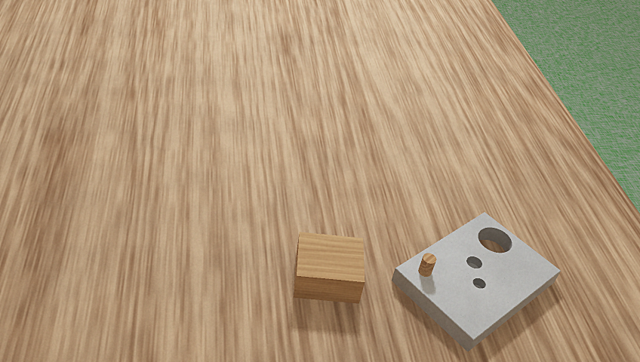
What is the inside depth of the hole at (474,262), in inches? approximately 0.4 inches
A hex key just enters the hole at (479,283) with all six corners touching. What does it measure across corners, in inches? approximately 0.5 inches
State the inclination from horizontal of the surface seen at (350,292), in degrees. approximately 90°
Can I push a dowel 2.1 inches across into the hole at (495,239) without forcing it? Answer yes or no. no
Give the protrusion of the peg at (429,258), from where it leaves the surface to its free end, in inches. approximately 0.7 inches
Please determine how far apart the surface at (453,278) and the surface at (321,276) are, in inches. approximately 4.9 inches
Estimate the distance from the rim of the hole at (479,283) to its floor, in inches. approximately 0.4 inches
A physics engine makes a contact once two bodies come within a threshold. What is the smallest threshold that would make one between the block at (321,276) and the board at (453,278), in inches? approximately 1.2 inches
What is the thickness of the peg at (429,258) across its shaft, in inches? approximately 0.5 inches
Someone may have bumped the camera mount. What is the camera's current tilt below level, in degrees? approximately 42°
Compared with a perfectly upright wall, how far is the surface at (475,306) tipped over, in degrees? approximately 90°
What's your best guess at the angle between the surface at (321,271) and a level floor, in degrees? approximately 0°
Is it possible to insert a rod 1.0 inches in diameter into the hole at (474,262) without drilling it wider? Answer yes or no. no
